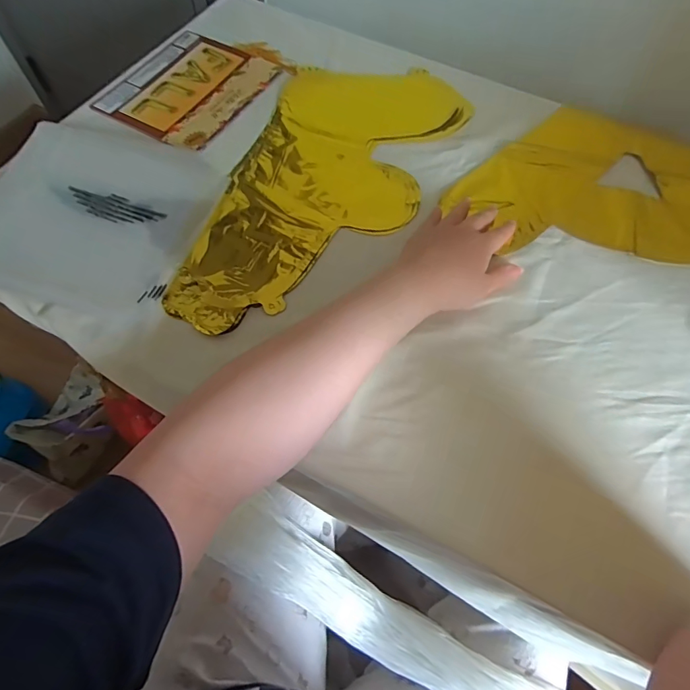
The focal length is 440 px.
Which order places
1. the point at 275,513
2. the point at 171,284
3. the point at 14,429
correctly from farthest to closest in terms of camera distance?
the point at 14,429, the point at 275,513, the point at 171,284

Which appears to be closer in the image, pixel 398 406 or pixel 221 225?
pixel 398 406

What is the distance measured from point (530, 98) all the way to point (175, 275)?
0.518m

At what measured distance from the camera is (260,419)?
12.58 inches

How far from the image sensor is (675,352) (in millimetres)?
417

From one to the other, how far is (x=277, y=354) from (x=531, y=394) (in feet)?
0.763

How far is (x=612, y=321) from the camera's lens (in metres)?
0.427

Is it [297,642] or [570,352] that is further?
[297,642]

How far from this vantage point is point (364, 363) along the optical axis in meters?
0.360

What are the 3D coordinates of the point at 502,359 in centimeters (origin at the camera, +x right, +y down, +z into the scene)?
(14.6, 1.4, 40.7)

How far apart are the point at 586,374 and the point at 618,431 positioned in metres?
0.056

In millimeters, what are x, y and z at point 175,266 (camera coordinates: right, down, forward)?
(-169, -79, 439)

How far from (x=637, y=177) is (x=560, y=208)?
0.352 ft

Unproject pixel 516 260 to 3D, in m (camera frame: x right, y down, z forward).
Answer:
(0.182, -0.090, 0.464)

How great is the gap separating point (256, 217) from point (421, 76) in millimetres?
329

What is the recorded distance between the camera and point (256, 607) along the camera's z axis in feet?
1.590

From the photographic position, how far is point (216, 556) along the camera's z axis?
50.8cm

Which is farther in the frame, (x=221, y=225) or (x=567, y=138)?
(x=567, y=138)

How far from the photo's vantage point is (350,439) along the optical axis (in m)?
0.370

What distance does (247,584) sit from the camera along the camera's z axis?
495 mm

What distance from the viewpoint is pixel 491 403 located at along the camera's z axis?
1.282 feet

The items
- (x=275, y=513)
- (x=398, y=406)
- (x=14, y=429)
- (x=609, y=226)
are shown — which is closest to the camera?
(x=398, y=406)

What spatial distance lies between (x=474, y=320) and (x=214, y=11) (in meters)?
0.616
